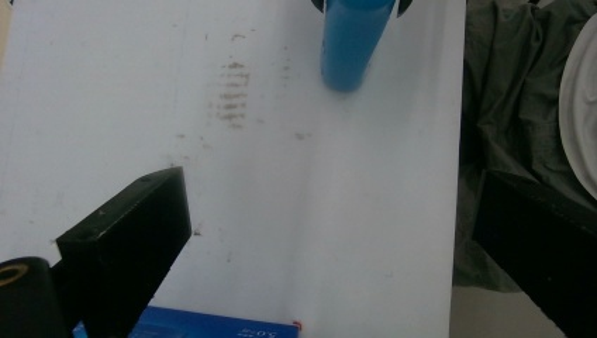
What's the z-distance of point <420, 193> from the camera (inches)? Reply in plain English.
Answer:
Point <420, 193> has a depth from the camera of 12.1 inches.
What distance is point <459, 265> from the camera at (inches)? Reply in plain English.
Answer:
The estimated depth of point <459, 265> from the camera is 15.8 inches.
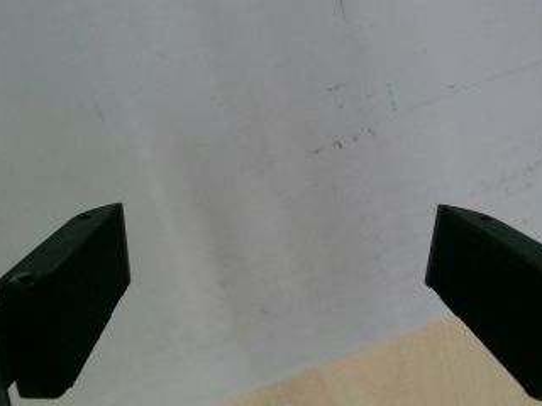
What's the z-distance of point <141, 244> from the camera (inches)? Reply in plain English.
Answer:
Point <141, 244> has a depth from the camera of 7.1 inches.
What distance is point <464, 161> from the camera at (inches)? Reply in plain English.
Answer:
The estimated depth of point <464, 161> from the camera is 8.0 inches.
